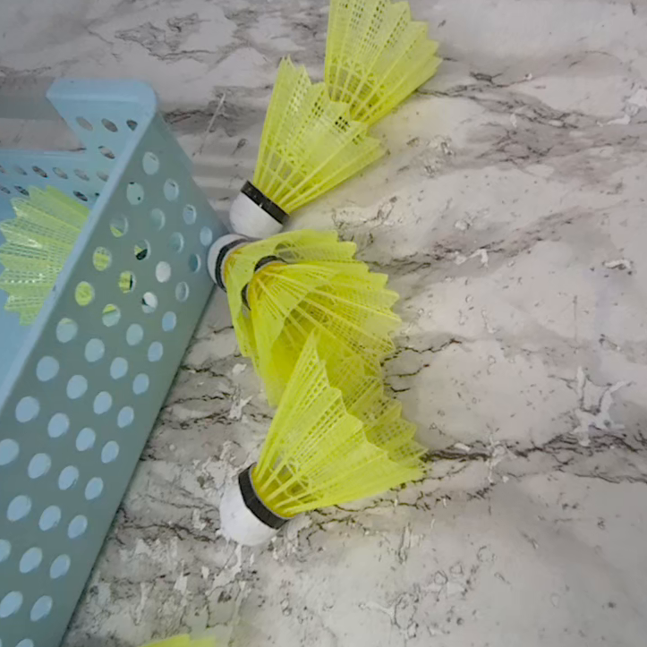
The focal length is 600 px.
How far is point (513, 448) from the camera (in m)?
0.240
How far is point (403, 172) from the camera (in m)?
0.313
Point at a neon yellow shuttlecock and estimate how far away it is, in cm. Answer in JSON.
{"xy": [319, 147], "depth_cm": 28.4}
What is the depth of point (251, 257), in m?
0.250
